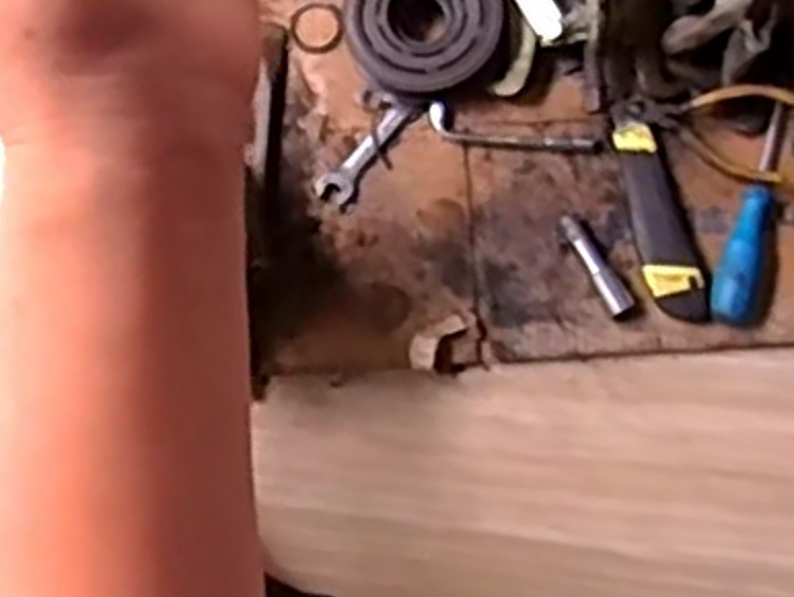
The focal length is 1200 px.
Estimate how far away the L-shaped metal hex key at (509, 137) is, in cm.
86.4
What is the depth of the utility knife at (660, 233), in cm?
83.4
